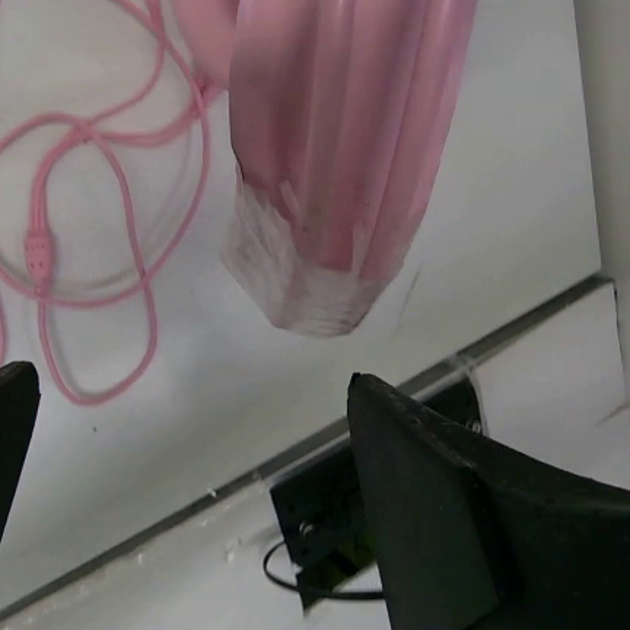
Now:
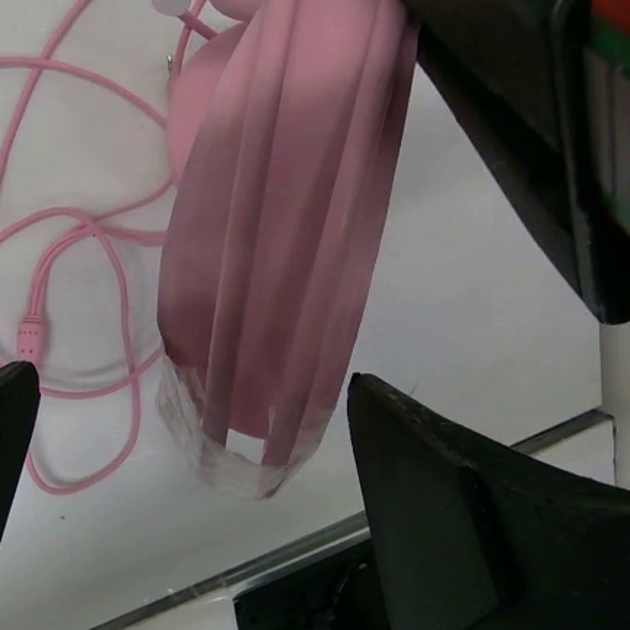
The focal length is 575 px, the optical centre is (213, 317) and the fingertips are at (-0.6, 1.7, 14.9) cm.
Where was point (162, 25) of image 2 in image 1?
out of view
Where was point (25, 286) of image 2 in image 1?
[25, 200]
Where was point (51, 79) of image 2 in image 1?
out of view
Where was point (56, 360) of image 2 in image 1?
[66, 273]
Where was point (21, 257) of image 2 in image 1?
[17, 170]
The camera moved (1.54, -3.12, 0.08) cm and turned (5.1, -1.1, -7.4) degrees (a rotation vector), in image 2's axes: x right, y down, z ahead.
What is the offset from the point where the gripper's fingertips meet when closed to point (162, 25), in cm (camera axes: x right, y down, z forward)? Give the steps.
Same point in image 1: out of view, so can't triangulate
Depth by eye ≈ 33.5 cm
Right of the camera ≈ -3.0 cm
Down from the camera ≈ -17.2 cm
Offset = (right, down, depth) - fingertips = (-3.0, -17.2, 33.5) - (-0.6, 1.7, 14.9) = (-2.4, -18.9, 18.6) cm
Between the fingers? no
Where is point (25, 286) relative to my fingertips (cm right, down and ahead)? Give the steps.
Same point in image 1: (25, 200)
Lens distortion: small
With the camera's turn undone = (25, 200) rotated by (-5.1, 1.1, 7.4) degrees = (53, 231)
Parallax in y = 231 - 286 = -55 px
Pixels from centre = 231 - 317 = -86 px
Depth = (focal length · move down - pixels from centre · move ahead) / parallax = (575 · (-3.12) - (-86) · 0.08) / (-55) = (-1794 - (-6.88)) / (-55) = -1787.12 / (-55) = 32.5 cm
Right of the camera = (x - centre x) · depth / focal length = (25 - 213) · 32.5 / 575 = -10.6 cm
Down from the camera = (y - centre y) · depth / focal length = (286 - 317) · 32.5 / 575 = -1.8 cm
Offset = (right, down, depth) - fingertips = (-10.6, -1.8, 32.5) - (-0.6, 1.7, 14.9) = (-10.0, -3.5, 17.6) cm
Between the fingers? no
